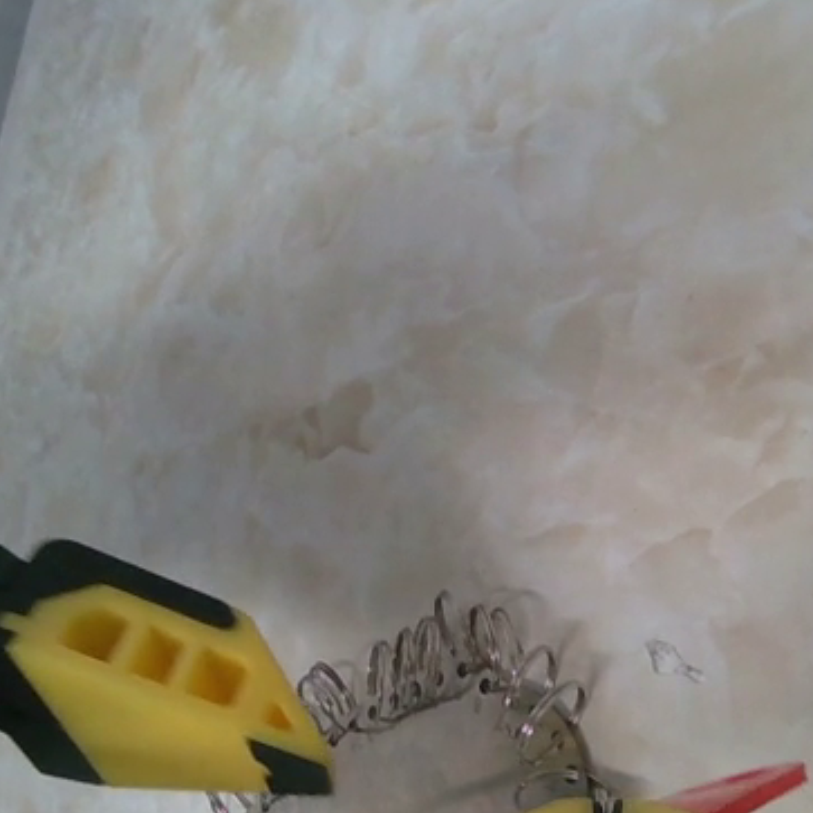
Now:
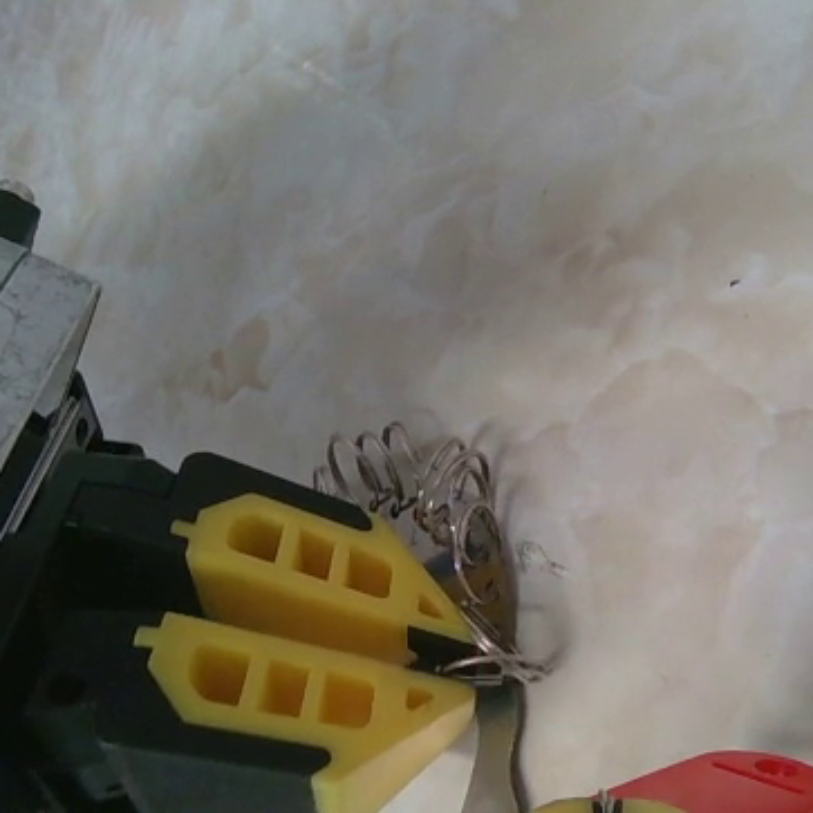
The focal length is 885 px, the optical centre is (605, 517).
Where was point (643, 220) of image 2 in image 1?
[799, 341]
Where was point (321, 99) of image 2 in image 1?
[440, 173]
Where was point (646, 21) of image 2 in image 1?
[805, 147]
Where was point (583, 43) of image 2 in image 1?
[736, 159]
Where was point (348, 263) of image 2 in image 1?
[465, 338]
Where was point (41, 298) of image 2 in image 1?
moved
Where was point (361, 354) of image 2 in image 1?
[477, 432]
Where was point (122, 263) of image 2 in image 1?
[205, 304]
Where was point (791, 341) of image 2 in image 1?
out of view
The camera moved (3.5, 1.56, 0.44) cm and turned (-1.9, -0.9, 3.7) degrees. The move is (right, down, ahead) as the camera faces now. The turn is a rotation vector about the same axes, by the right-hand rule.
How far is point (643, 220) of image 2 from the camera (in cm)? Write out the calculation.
In image 1: (799, 341)
Lens distortion: small
Corrected for the turn = (799, 341) rotated by (1.9, 0.9, -3.7) degrees = (802, 297)
Disparity in x = 802 - 643 = 159 px
Pixels from centre = 802 - 605 = 197 px
Depth = (focal length * move right - pixels from centre * move ahead) / disparity = (885 * 3.5 - 197 * 0.44) / 159 = (3097.5 - 86.68) / 159 = 3010.82 / 159 = 18.9 cm
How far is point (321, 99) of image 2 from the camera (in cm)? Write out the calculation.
In image 1: (440, 173)
Lens distortion: small
Corrected for the turn = (440, 173) rotated by (1.9, 0.9, -3.7) degrees = (429, 151)
Disparity in x = 429 - 321 = 108 px
Pixels from centre = 429 - 605 = -176 px
Depth = (focal length * move right - pixels from centre * move ahead) / disparity = (885 * 3.5 - (-176) * 0.44) / 108 = (3097.5 - (-77.44)) / 108 = 3174.94 / 108 = 29.4 cm
